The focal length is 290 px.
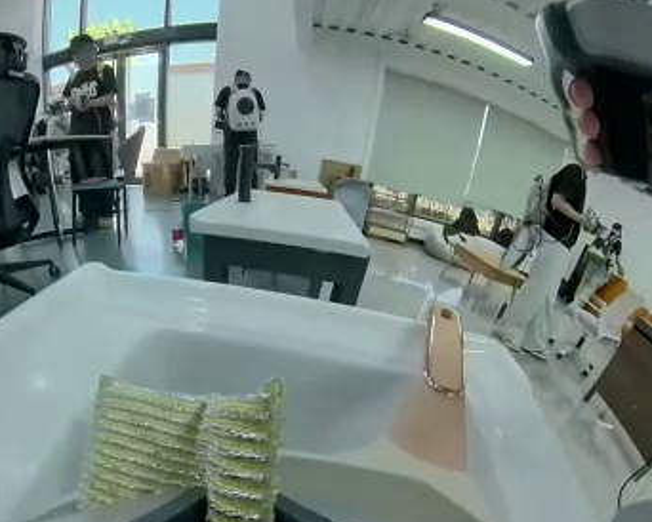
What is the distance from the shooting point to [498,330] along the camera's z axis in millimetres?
2569

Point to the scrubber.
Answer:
(201,458)

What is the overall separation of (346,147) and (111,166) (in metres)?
3.319

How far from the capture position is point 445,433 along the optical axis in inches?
6.37

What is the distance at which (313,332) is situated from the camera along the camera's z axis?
0.259 m

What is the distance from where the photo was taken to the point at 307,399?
22.9cm

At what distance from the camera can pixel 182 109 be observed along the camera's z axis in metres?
4.062

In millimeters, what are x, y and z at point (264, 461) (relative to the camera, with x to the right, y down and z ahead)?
(-15, 56, 66)

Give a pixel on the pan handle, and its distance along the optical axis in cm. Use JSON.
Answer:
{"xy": [445, 357], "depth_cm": 21.9}

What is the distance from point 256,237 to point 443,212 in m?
4.841

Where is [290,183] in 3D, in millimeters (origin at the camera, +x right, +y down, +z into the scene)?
(-236, -561, 2144)

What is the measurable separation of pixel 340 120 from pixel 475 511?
469.9 cm

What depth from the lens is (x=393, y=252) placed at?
159.01 inches

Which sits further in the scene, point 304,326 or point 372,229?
point 372,229

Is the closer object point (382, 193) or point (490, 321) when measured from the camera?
point (490, 321)

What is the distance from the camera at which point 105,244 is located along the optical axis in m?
1.752

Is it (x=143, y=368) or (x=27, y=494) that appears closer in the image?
(x=27, y=494)

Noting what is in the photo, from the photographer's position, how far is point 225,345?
227mm

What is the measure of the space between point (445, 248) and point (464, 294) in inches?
44.85
